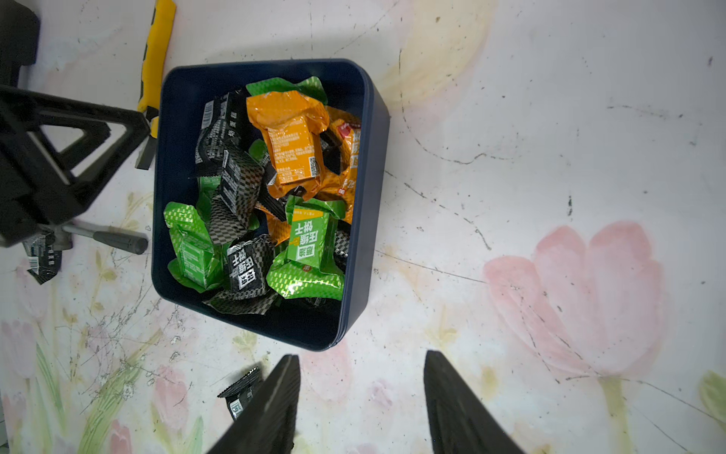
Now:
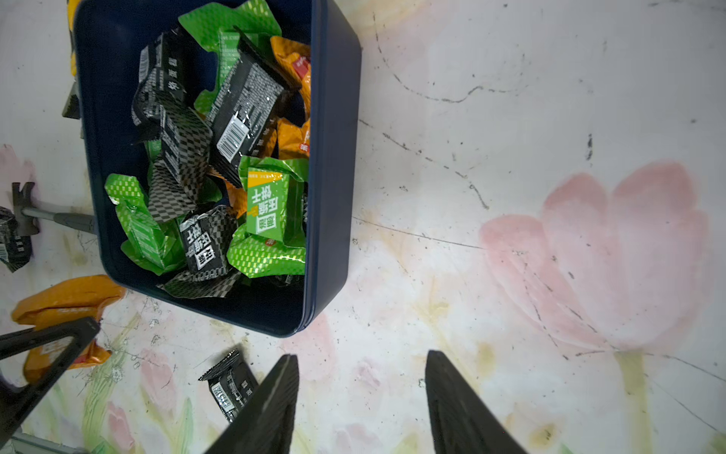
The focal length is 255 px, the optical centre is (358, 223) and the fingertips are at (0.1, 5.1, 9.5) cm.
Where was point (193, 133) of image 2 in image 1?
[250, 170]
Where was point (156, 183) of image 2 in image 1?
[213, 211]
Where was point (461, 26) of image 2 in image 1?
[469, 108]
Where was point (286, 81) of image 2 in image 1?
[331, 139]
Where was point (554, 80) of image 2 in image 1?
[541, 154]
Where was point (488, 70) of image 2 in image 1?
[490, 142]
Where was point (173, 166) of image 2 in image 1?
[229, 198]
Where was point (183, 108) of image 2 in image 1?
[241, 152]
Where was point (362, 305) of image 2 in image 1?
[379, 329]
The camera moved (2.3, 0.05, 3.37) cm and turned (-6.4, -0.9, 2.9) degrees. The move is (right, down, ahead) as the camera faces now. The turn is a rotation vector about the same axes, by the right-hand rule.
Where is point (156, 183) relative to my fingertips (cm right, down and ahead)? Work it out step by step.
Same point in image 1: (213, 211)
Lens distortion: small
Without the rotation = (213, 211) rotated by (6.4, 0.9, -2.9) degrees = (216, 190)
Shift in x = 216 - 156 = 60 px
Pixels from centre = 216 - 358 = -142 px
Depth = (focal length * move right - pixels from centre * move ahead) / shift = (255 * 2.3 - (-142) * 3.37) / 60 = (586.5 - (-478.54)) / 60 = 1065.04 / 60 = 17.8 cm
Right of the camera ≈ -14.2 cm
Down from the camera ≈ -2.6 cm
From the fingertips = (right, down, depth) - fingertips = (-14.2, -2.6, 17.8) - (0.1, 5.1, 9.5) = (-14.3, -7.7, 8.3) cm
Between the fingers? no
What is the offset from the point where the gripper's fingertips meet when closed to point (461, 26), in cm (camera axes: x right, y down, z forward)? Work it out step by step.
Same point in image 1: (469, 108)
Lens distortion: small
Without the rotation = (469, 108) rotated by (6.4, 0.9, -2.9) degrees = (474, 65)
Shift in y = 65 - 26 = 39 px
Pixels from centre = 65 - 223 = -158 px
Depth = (focal length * move down - pixels from centre * move ahead) / shift = (255 * 0.05 - (-158) * 3.37) / 39 = (12.75 - (-532.46)) / 39 = 545.21 / 39 = 14.0 cm
Right of the camera ≈ 5.6 cm
Down from the camera ≈ -10.1 cm
From the fingertips = (right, down, depth) - fingertips = (5.6, -10.1, 14.0) - (0.1, 5.1, 9.5) = (5.5, -15.2, 4.5) cm
Between the fingers? no
